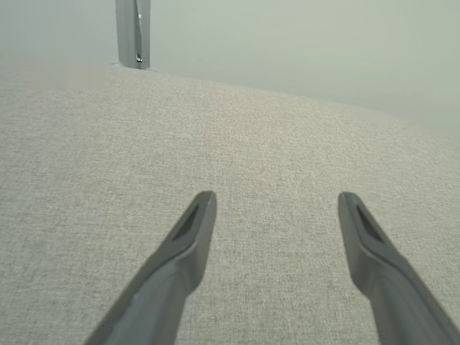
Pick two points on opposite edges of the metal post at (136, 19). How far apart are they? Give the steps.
Actual size: about 6.4 cm
Opposite edges: (116, 19), (149, 19)
Size in the image = 149 - 116 = 33 px
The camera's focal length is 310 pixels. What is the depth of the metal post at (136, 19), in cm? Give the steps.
Depth = focal length * actual size / size in the image = 310 * 6.4 / 33 = 60.1 cm
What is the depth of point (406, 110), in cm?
77.1
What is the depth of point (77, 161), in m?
0.220
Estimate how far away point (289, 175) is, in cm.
26.2
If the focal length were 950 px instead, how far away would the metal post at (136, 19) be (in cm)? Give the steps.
Depth = focal length * actual size / size in the image = 950 * 6.4 / 33 = 184.2 cm
